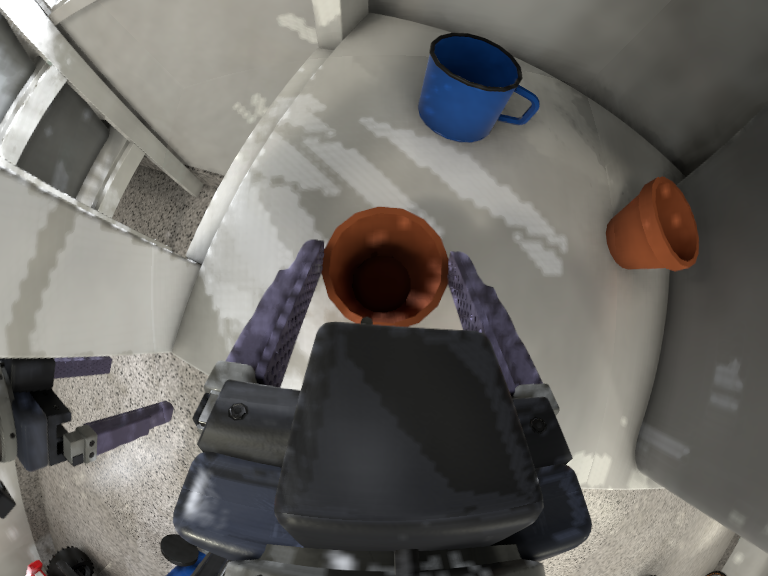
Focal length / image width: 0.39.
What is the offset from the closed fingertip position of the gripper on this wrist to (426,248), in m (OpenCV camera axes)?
(0.025, -0.007, 0.012)

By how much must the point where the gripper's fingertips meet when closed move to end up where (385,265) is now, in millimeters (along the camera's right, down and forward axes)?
(0, 0, 57)

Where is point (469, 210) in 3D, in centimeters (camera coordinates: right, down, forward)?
(7.4, -6.7, 24.3)

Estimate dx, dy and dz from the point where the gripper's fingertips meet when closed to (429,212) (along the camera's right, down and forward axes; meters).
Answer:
(0.037, -0.046, 0.073)

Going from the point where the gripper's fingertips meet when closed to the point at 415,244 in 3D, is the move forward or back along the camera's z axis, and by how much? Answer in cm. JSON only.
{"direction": "forward", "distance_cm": 2.0}

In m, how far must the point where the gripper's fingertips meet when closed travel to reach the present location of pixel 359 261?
0.054

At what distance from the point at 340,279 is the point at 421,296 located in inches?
2.06

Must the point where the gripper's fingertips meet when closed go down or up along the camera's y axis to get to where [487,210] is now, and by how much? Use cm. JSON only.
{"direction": "up", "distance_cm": 5.1}

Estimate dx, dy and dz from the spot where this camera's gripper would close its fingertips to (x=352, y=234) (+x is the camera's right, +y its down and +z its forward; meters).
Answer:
(-0.020, -0.015, 0.008)

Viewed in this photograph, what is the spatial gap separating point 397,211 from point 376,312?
8.2 cm

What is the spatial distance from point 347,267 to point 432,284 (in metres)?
0.061

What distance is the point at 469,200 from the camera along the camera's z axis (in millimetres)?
245

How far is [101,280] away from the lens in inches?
4.67

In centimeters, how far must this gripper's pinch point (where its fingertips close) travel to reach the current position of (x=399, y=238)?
3.2

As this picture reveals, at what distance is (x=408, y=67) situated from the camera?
26.7cm

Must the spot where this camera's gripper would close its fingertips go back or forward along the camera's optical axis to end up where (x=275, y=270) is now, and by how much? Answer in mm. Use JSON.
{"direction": "forward", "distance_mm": 60}

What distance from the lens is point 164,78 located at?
52.7cm

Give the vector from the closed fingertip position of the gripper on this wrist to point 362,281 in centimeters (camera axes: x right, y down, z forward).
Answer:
(-1.8, 1.2, 5.5)

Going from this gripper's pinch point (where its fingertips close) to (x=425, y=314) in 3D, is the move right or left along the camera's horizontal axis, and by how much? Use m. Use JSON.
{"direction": "right", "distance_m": 0.021}

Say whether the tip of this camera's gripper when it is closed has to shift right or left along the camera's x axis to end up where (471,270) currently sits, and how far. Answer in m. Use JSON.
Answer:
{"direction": "right", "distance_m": 0.043}
